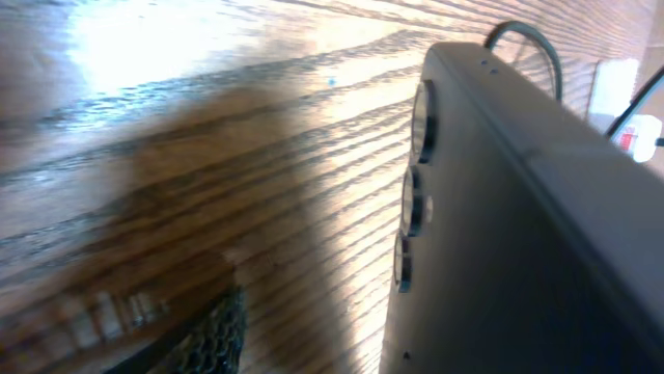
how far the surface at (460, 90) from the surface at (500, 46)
I'd say 15.4 cm.
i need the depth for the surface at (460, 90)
Its depth is about 6.2 cm.
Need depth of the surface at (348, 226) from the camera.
Close to 12.6 cm.
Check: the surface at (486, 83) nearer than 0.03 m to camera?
no
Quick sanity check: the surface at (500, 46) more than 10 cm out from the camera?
yes
